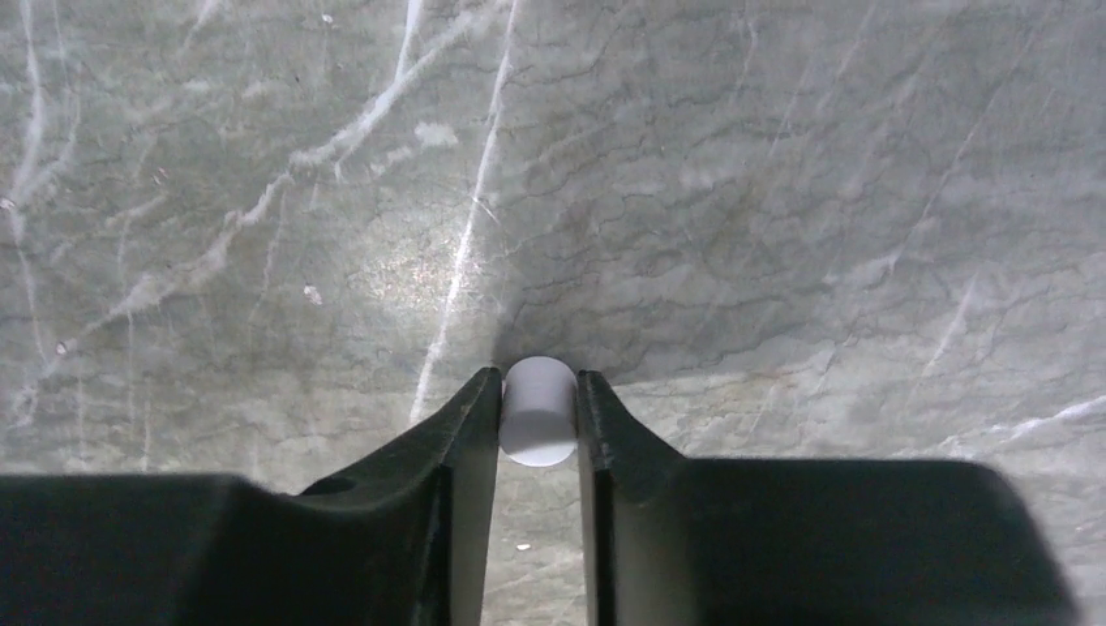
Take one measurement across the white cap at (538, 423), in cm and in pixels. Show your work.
Actual size ≈ 2.8 cm
Opposite edges: (538, 356), (538, 466)
Size in the image = 466 − 356 = 110 px
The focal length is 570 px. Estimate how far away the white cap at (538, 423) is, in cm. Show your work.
Distance from the camera = focal length × actual size ÷ size in the image = 570 × 2.8 ÷ 110 = 14.5 cm
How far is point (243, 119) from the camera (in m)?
0.124
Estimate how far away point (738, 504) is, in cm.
3.2
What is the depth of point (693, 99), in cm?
11.8
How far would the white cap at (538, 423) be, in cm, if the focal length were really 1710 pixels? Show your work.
Distance from the camera = focal length × actual size ÷ size in the image = 1710 × 2.8 ÷ 110 = 43.5 cm
